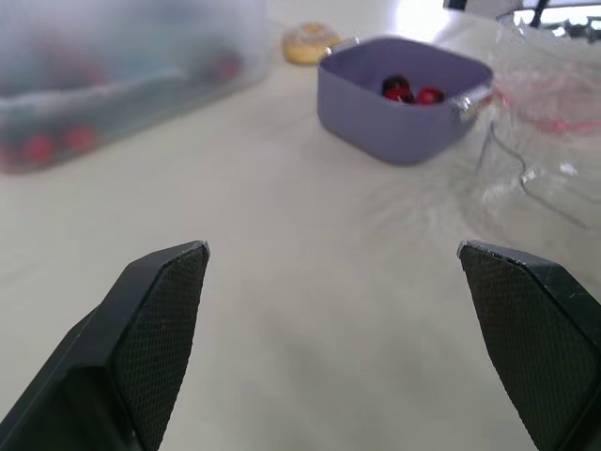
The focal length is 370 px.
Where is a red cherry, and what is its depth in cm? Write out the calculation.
Position in the image: (430, 96)
Edges: (418, 96), (443, 96)
Apparent size = 443 - 418 = 25 px
Real size ≈ 2.6 cm
Depth = focal length × real size / apparent size = 370 × 2.6 / 25 = 38.5 cm
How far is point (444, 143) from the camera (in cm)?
34.0
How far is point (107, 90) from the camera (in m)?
0.334
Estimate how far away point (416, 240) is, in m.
0.271
